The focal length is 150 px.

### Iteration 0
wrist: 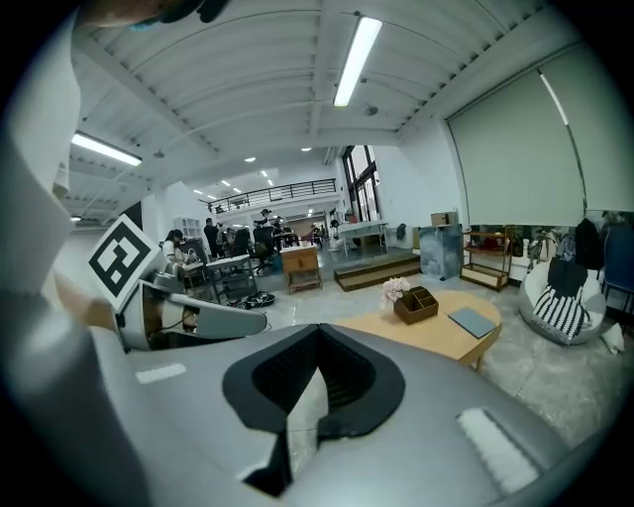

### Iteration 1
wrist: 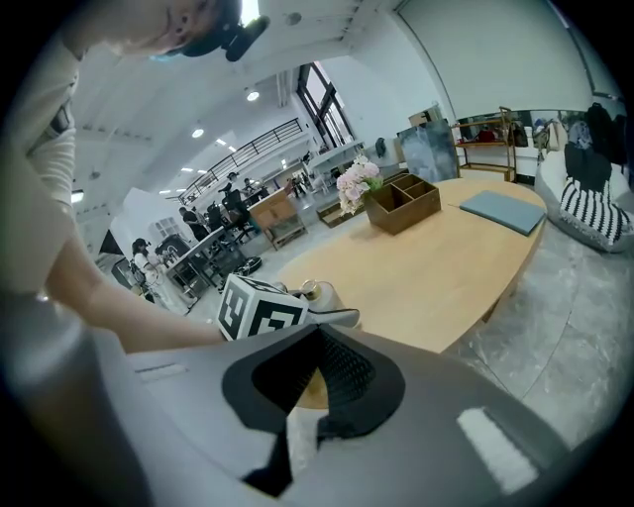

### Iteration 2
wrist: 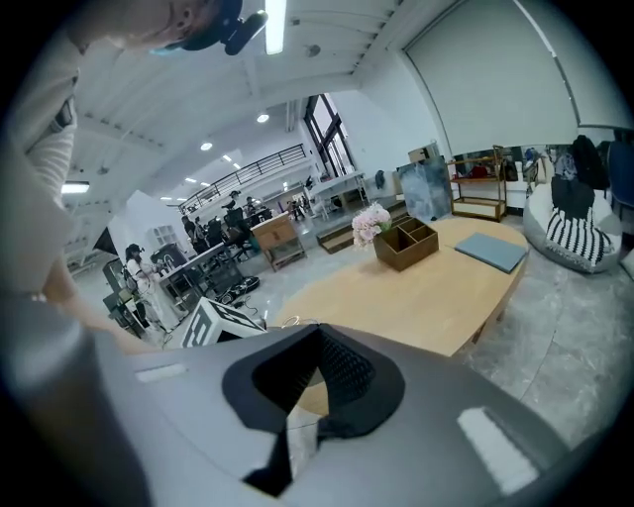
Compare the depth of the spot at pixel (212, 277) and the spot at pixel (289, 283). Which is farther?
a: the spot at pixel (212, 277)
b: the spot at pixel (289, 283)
a
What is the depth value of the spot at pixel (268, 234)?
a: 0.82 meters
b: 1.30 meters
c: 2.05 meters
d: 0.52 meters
c
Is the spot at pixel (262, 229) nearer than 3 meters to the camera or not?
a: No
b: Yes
b
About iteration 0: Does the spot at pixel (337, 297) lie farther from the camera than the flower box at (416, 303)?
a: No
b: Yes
b
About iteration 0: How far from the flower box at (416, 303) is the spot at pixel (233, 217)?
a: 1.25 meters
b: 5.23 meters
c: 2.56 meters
b
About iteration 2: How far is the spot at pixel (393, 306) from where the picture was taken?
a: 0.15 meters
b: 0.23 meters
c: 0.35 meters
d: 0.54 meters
c
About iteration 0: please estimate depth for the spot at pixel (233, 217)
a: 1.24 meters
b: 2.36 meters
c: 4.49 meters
c
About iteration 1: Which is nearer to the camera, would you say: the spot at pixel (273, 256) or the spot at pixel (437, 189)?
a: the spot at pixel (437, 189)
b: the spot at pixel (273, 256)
a
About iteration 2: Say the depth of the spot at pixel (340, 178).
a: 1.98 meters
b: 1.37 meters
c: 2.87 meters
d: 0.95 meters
c
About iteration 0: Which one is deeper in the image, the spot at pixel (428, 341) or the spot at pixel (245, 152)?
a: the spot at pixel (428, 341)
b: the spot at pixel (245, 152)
b
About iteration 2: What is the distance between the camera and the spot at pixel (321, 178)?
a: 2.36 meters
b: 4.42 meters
b
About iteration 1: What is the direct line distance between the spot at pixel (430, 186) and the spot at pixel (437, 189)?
0.03 meters
